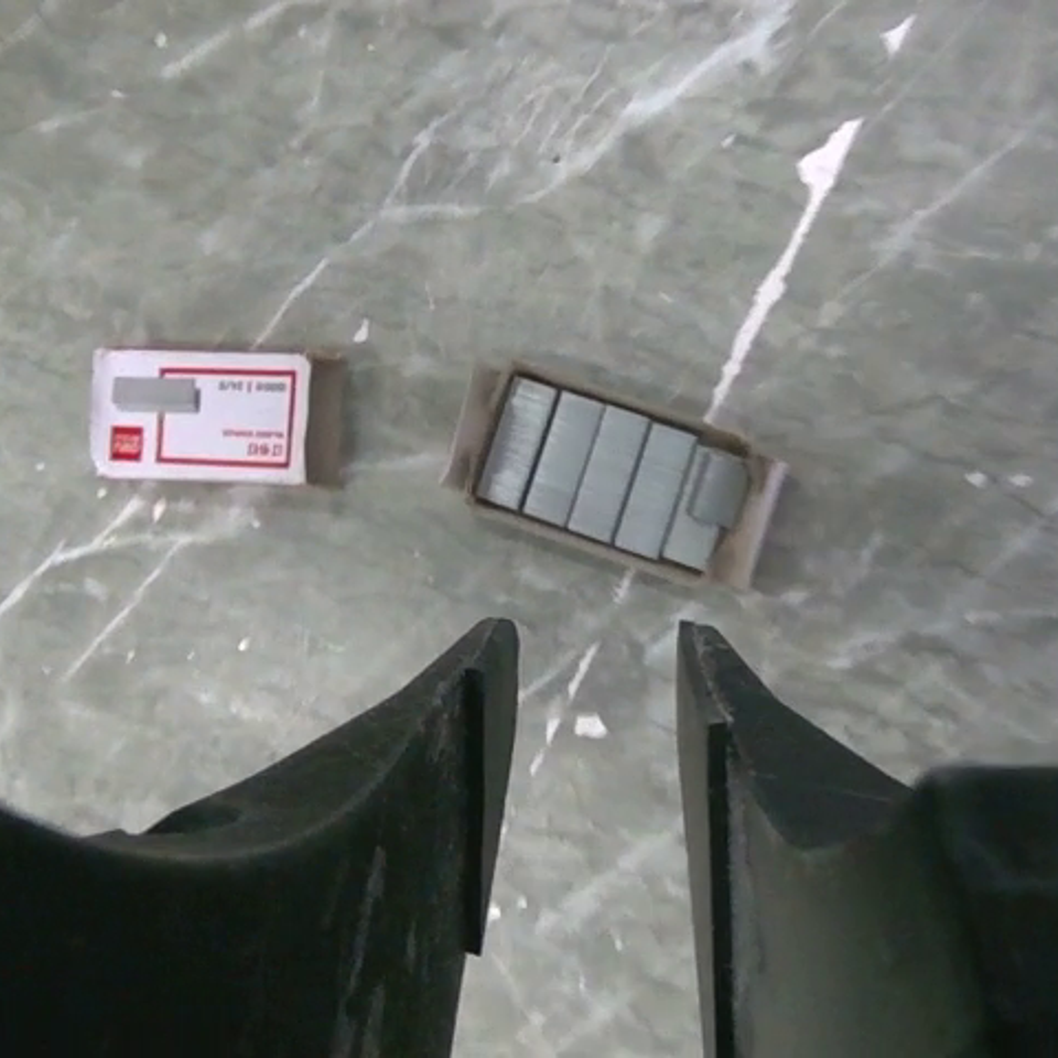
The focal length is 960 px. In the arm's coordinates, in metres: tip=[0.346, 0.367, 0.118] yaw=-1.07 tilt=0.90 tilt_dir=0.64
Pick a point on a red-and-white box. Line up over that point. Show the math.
Red-and-white box: pixel (203, 417)
Going straight down, the gripper lands at: (685, 598)
Gap right in the picture ~ -0.132 m
Gap up in the picture ~ 0.050 m
Picture right, in the arm's axes = (cos(yaw), sin(yaw)) = (cos(-1.07), sin(-1.07)) = (0.480, -0.877)
Picture up, in the arm's axes = (-sin(yaw), cos(yaw)) = (0.877, 0.480)
Move = gap right * picture right + gap up * picture up = -0.132 * (0.480, -0.877) + 0.050 * (0.877, 0.480) = (-0.020, 0.140) m
New position = tip + move = (0.346, 0.367) + (-0.020, 0.140) = (0.326, 0.507) m
Length of the move = sqrt((-0.020)**2 + 0.140**2) = 0.141 m
Already lined up (within 0.02 m)? 0.141 >= 0.02, so no
